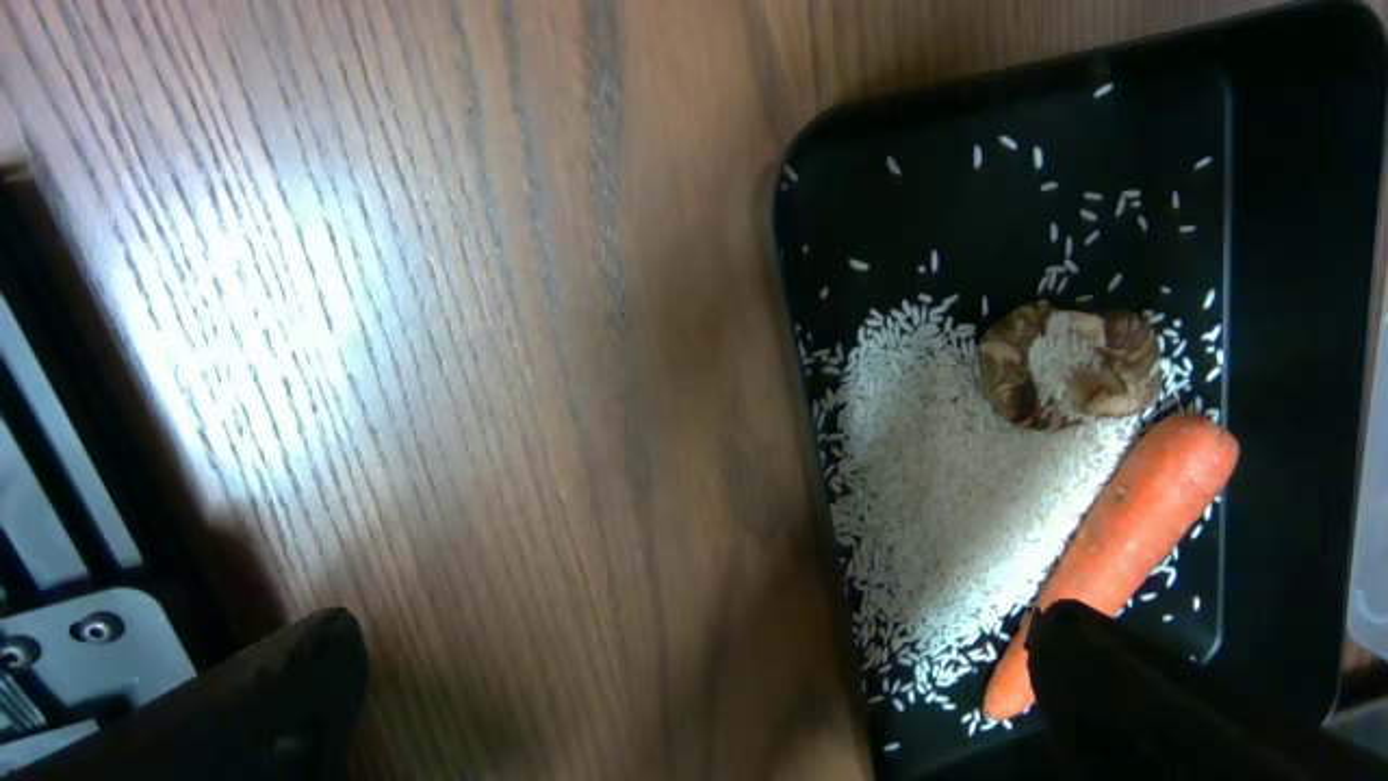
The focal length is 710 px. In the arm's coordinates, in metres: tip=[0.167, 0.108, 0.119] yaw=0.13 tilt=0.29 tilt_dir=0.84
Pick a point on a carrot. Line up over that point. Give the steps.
Carrot: at (1174, 474)
Spot straight below the gripper: (602, 389)
Offset right in the picture ≈ 0.191 m
Offset up in the picture ≈ -0.031 m
Picture right, in the arm's axes = (cos(yaw), sin(yaw)) = (cos(0.13), sin(0.13)) = (0.992, 0.130)
Picture up, in the arm's axes = (-sin(yaw), cos(yaw)) = (-0.130, 0.992)
Move = offset right × picture right + offset up × picture up = 0.191 × (0.992, 0.130) + (-0.031) × (-0.130, 0.992) = (0.194, -0.006) m
Target = tip + move = (0.167, 0.108) + (0.194, -0.006) = (0.361, 0.102) m
Length of the move = √(0.194² + (-0.006)²) = 0.194 m
Lined up already (within 0.02 m)? 0.194 ≥ 0.02, so no
